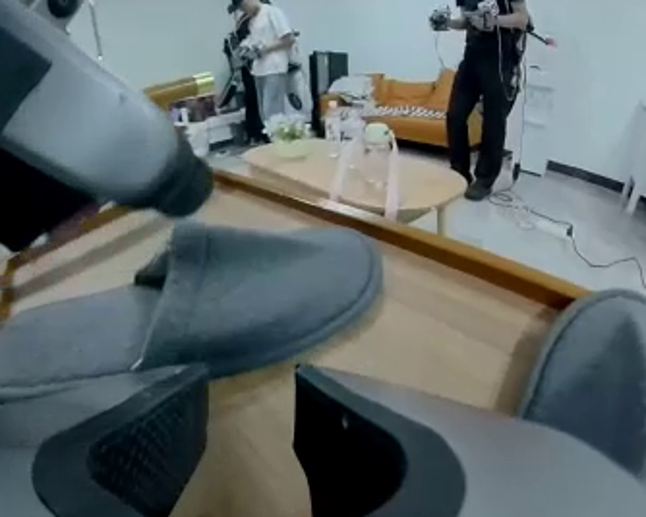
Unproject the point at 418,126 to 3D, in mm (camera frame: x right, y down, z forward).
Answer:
(901, -1156, 2523)

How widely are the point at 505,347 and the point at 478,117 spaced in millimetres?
3000

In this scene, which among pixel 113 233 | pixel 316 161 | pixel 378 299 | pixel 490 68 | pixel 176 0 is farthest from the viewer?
pixel 176 0

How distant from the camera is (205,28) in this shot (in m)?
2.633

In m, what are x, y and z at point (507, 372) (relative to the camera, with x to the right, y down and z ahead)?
(0.100, 0.061, 0.147)

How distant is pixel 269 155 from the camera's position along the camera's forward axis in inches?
48.50

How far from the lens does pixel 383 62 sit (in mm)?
3032

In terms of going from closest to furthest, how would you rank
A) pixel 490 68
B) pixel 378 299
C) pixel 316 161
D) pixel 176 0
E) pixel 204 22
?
pixel 378 299, pixel 316 161, pixel 490 68, pixel 176 0, pixel 204 22

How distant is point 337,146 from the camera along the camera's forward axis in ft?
3.834

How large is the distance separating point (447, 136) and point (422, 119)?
740mm

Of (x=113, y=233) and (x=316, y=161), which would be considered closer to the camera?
(x=113, y=233)

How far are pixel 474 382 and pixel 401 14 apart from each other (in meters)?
3.677

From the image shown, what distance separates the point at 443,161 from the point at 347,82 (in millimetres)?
1597

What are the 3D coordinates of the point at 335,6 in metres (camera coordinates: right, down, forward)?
(0.320, -3.092, 2.958)

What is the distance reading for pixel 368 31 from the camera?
292.9 centimetres

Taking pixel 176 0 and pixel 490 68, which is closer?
pixel 490 68

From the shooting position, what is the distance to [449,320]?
176 mm

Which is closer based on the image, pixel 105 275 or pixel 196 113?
pixel 105 275

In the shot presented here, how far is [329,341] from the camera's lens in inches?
6.72

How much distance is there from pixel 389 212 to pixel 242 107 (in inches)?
126.05

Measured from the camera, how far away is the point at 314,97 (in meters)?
3.249

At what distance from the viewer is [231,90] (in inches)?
120.30

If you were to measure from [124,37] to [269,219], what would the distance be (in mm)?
3540
